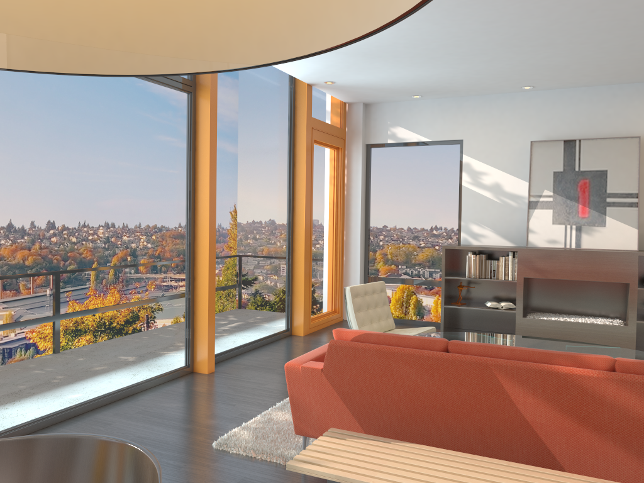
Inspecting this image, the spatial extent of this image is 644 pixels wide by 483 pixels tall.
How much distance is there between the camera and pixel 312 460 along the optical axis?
2571 mm

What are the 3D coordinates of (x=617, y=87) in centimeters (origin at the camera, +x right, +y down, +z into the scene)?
(356, -180, 672)

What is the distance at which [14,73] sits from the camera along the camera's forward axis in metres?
3.61

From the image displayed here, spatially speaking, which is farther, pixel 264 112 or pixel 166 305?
pixel 264 112

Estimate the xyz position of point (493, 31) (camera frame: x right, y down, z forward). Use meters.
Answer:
(1.51, -1.81, 4.93)

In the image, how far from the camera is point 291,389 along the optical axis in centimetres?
324

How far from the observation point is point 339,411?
3131mm

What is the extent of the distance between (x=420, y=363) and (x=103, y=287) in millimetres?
2652

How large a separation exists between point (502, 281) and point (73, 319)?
15.6ft

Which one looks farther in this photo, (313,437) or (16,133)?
(16,133)

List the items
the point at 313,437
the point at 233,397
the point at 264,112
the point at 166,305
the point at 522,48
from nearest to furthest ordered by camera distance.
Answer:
the point at 313,437
the point at 233,397
the point at 166,305
the point at 522,48
the point at 264,112

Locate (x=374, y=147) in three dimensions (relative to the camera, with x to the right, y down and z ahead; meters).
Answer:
(0.76, -1.30, 8.11)

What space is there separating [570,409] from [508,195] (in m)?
5.05

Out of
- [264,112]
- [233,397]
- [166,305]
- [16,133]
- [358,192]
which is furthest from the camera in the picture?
[358,192]

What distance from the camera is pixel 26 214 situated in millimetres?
3707

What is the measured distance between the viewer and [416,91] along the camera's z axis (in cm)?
724

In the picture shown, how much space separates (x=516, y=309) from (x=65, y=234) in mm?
4983

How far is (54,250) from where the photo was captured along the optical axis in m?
3.91

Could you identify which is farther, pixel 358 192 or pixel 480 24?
pixel 358 192

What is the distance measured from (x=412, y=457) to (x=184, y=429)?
1.87 metres

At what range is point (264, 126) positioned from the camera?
6393 millimetres

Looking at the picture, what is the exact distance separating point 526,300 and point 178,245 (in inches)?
160

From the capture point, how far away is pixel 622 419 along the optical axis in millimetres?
2491
